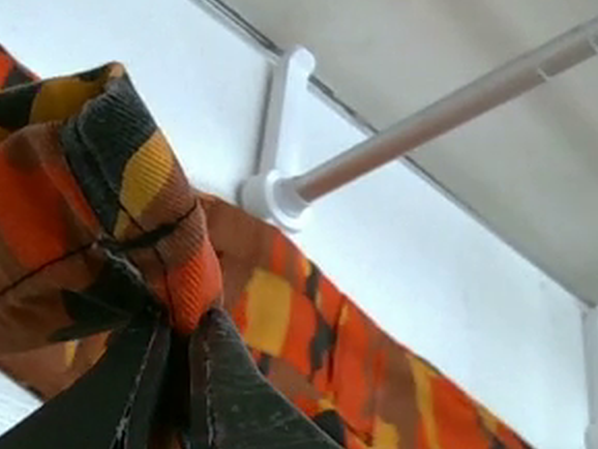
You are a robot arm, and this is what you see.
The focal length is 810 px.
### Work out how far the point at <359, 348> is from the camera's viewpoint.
68.4 cm.

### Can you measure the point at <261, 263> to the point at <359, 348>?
12.2 cm.

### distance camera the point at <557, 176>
94.6 cm.

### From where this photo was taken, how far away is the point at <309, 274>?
65.6 cm.

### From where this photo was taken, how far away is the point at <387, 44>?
81.5 cm.

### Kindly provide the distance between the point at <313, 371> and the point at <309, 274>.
8.2 cm.

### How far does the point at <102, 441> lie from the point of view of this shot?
8.3 cm.

